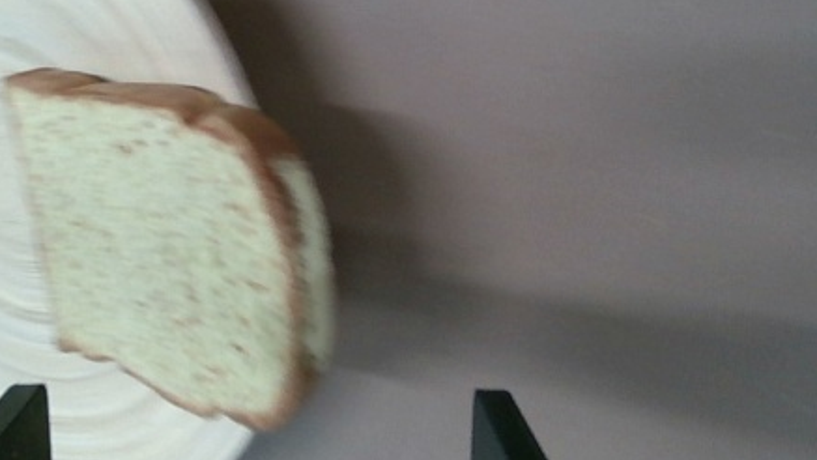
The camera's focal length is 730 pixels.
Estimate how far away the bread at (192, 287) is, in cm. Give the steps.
True span ≈ 10.8 cm
Edge pixels: (150, 84), (219, 411)
Span in the image = sqrt((219 - 150)^2 + (411 - 84)^2) = 334 px
Distance = focal length * true span / span in the image = 730 * 10.8 / 334 = 23.6 cm
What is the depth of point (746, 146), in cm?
20.1
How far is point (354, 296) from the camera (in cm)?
26.6
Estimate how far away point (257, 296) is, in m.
0.211
